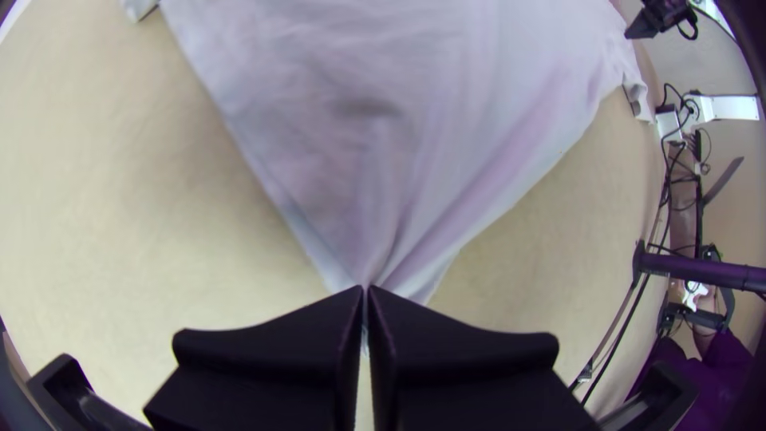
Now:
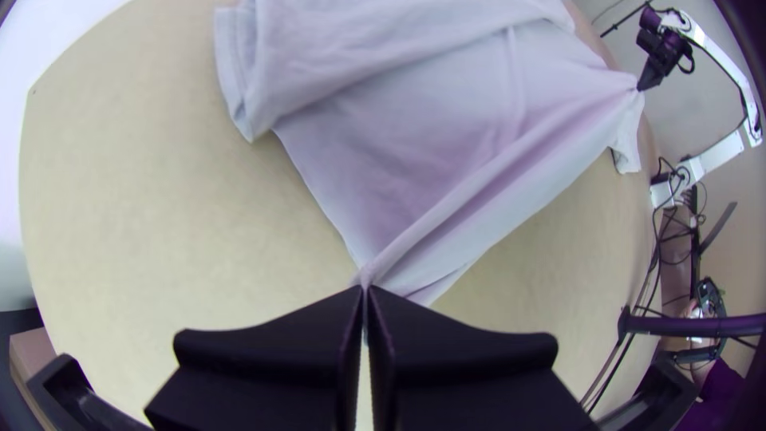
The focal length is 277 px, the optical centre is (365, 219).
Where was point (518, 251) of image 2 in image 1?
[506, 134]
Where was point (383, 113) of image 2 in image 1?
out of view
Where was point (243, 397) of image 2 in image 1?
on the gripper
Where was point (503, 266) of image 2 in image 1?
[485, 151]
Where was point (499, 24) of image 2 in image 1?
out of view
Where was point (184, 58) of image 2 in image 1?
out of view
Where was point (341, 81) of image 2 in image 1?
out of view
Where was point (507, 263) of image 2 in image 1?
[492, 147]
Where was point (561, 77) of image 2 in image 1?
out of view
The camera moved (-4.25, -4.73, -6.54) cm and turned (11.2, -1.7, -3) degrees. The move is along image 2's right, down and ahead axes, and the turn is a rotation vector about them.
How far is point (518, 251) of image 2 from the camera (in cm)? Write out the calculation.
Match in image 1: (506, 134)
Lens distortion: too large to triangulate
Depth ≈ 21.9 cm
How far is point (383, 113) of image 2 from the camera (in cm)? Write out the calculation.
Match in image 1: out of view, so can't triangulate
Depth ≈ 20.1 cm
